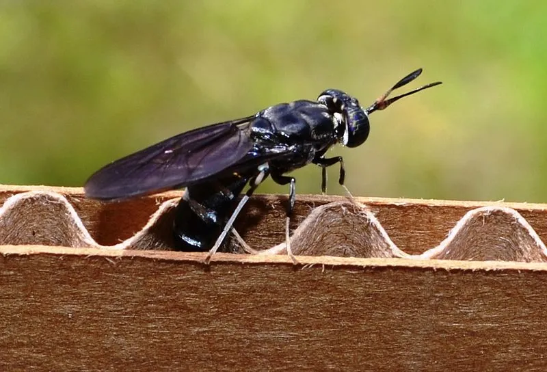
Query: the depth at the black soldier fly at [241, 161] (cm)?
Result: ~5.0 cm
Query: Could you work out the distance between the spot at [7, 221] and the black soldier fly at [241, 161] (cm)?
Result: ~1.3 cm
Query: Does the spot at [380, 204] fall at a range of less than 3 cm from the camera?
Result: no
